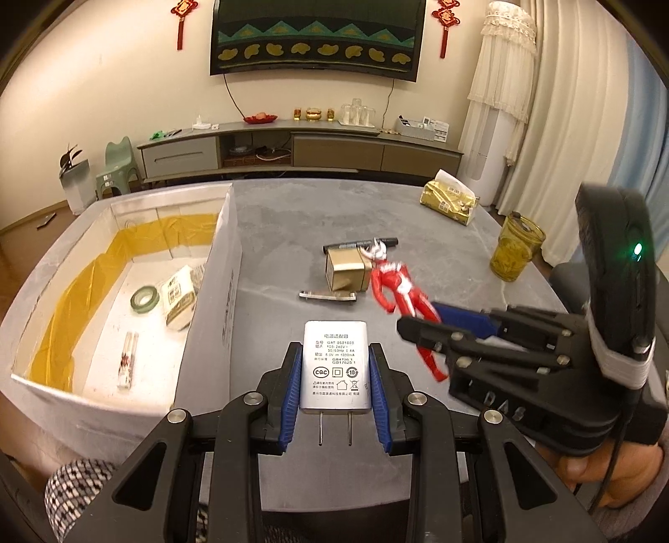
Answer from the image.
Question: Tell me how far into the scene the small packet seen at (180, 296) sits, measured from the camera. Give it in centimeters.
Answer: Approx. 27.4 cm

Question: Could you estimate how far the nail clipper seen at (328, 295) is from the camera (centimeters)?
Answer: Approx. 33.6 cm

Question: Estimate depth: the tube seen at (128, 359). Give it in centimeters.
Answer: Approx. 22.7 cm

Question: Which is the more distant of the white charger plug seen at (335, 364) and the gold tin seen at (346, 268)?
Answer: The gold tin

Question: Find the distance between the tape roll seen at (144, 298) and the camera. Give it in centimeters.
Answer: Approx. 30.0 cm

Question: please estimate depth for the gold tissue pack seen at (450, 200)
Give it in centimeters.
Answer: Approx. 55.1 cm

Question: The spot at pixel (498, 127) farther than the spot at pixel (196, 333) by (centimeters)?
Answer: Approx. 108.9 cm

